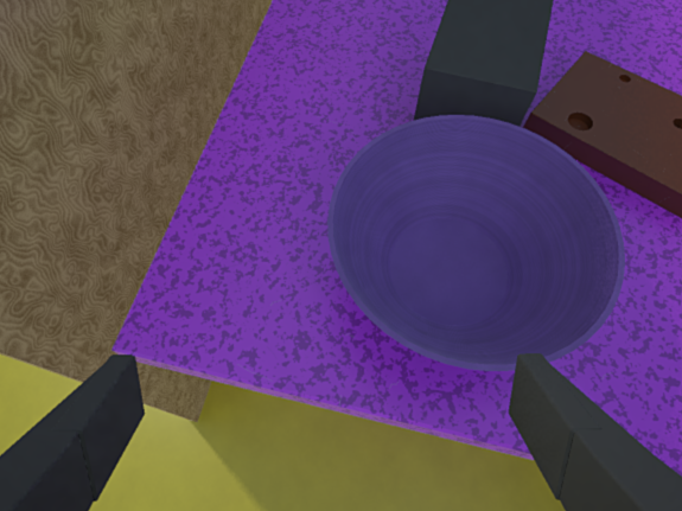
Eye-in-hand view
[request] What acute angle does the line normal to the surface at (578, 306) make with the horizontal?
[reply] 28°
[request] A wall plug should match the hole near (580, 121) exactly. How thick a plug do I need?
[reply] 1.9 centimetres
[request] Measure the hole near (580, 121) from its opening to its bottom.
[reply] 0.7 centimetres
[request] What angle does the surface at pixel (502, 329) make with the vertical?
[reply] 36°
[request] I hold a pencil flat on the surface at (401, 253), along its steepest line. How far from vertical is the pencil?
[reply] 90°
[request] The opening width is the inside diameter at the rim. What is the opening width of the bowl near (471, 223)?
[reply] 15.5 centimetres
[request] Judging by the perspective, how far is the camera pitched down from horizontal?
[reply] 64°
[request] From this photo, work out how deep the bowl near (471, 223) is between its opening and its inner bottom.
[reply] 6.1 centimetres
